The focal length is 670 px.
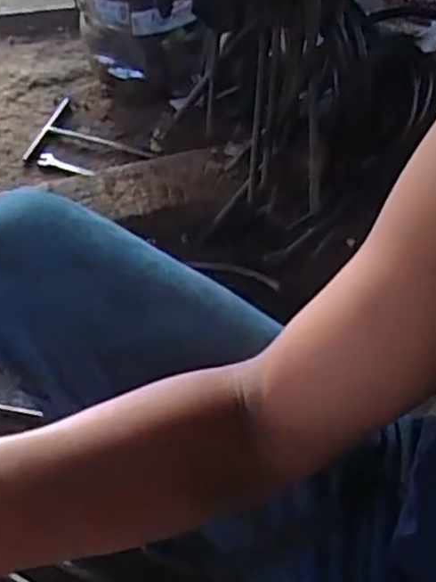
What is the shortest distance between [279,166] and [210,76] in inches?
8.79

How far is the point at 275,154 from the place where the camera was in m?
0.908

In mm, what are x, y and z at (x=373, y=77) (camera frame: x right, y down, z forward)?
(215, -293, 922)

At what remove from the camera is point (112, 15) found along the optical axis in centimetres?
112.7

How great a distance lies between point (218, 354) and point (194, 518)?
0.128 meters

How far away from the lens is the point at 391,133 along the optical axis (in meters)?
0.967

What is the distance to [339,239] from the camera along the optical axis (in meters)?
1.009

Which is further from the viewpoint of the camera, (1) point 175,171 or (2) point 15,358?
(1) point 175,171

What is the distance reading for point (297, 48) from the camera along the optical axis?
2.785 ft

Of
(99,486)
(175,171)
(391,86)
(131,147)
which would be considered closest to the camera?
(99,486)

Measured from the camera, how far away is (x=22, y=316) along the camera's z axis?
1.450 feet

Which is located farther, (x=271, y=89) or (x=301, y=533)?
(x=271, y=89)

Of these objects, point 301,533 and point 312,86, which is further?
point 312,86

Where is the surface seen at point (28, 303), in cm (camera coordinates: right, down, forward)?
(-12.2, 0.8, 44.1)

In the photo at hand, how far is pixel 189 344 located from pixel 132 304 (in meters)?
0.049

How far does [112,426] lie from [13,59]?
1.163 meters

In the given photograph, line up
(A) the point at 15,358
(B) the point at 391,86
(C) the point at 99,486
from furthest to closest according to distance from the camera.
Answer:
(B) the point at 391,86
(A) the point at 15,358
(C) the point at 99,486

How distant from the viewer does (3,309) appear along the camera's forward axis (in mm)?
438

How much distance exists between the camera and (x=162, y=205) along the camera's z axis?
1.022 m

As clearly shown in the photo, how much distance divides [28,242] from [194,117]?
0.766 metres

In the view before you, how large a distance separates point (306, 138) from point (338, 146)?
0.171ft

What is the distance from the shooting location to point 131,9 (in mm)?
1095

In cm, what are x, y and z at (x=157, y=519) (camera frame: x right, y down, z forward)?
(-3.3, 12.4, 36.1)
